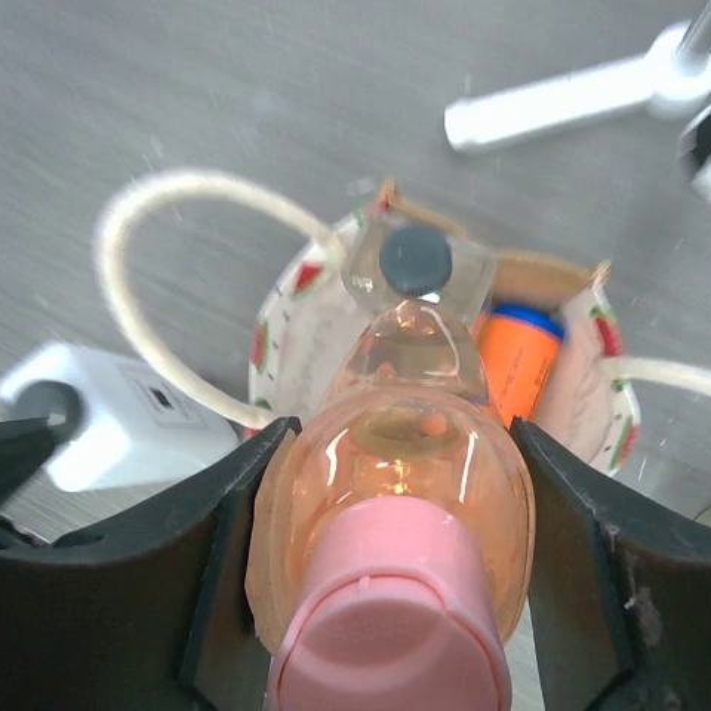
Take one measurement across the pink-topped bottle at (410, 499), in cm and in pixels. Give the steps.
Physical size ≈ 5.1 cm
Endpoints: (261, 499), (532, 499)
Apparent size = 532 - 261 = 271 px
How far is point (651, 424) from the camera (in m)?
0.431
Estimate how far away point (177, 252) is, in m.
0.486
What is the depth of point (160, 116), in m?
0.505
